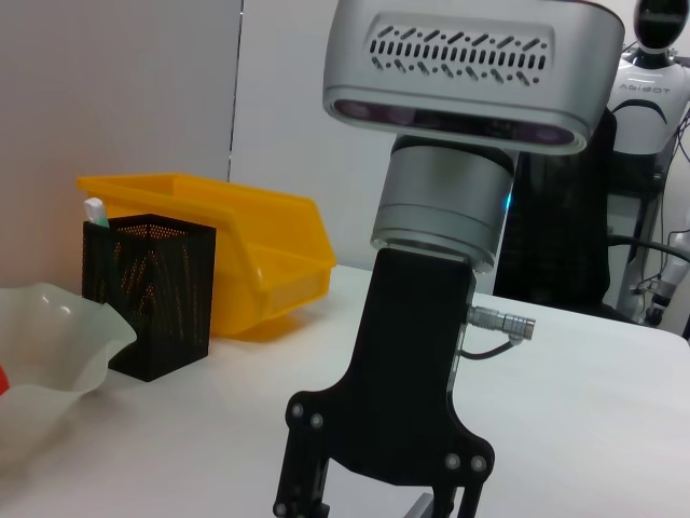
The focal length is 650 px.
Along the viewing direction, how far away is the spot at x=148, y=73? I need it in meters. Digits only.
0.750

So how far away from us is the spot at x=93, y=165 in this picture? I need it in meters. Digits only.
0.699

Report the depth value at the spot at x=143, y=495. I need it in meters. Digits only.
0.355

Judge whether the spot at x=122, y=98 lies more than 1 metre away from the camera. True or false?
false

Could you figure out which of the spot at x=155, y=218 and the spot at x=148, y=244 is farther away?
spot at x=155, y=218

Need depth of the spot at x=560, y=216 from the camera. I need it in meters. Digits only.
1.946

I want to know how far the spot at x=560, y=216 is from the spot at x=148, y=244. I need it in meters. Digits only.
1.680

